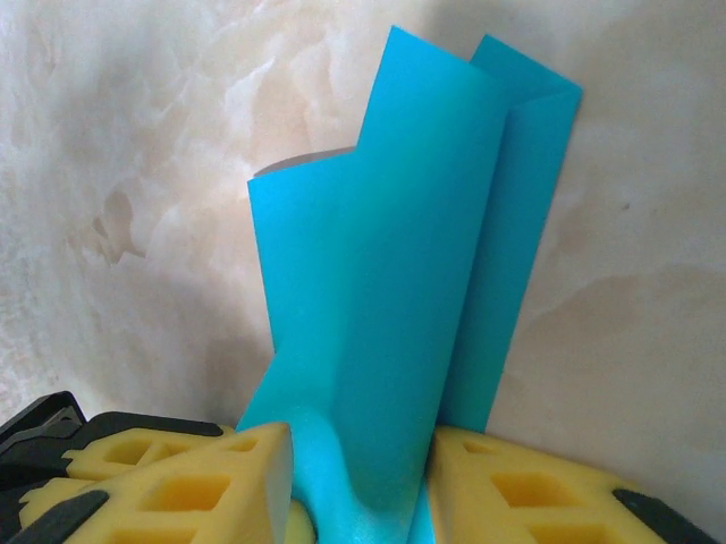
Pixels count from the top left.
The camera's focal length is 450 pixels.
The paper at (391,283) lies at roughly 7.3 cm from the camera.
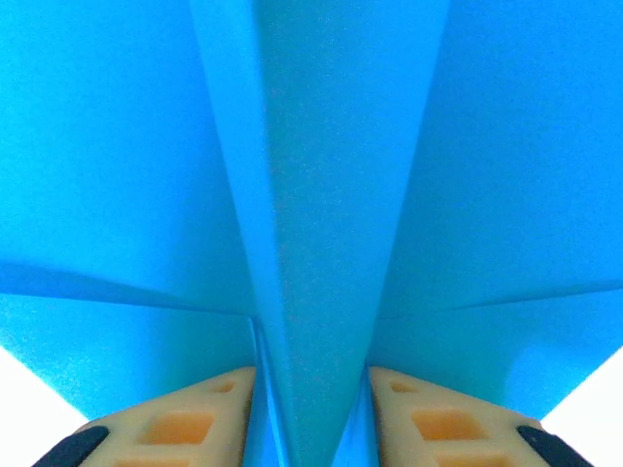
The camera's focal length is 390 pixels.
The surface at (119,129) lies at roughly 6.4 cm from the camera.
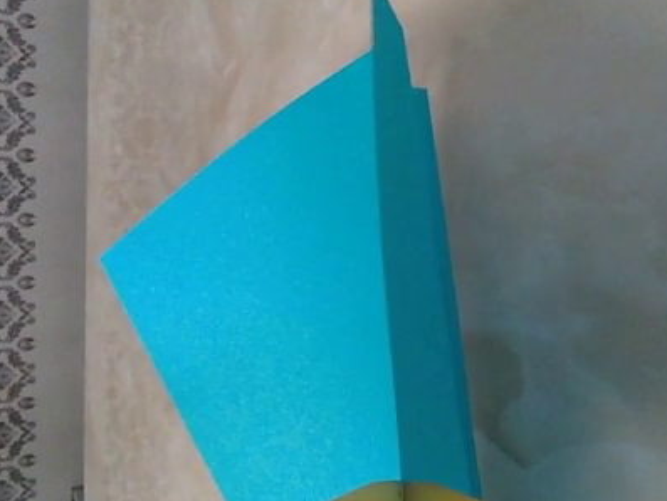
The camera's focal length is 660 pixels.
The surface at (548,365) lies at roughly 13.3 cm from the camera.
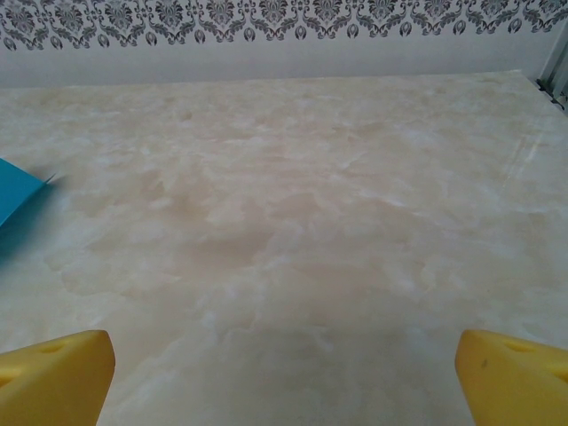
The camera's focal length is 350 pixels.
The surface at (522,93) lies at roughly 36.4 cm from the camera.
